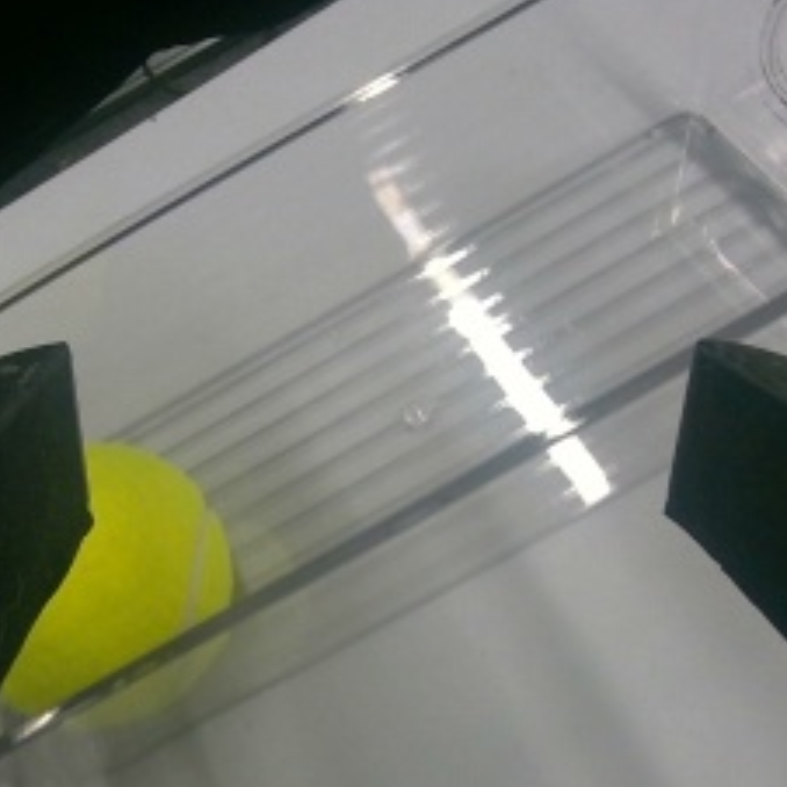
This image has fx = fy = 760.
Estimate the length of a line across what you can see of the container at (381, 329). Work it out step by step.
Real size ≈ 12.2 cm
Edge pixels: (296, 127), (532, 542)
Apparent size = √((532 - 296)² + (542 - 127)²) = 477 px
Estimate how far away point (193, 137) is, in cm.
30.2
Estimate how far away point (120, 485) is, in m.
0.173
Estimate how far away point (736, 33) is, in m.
0.210
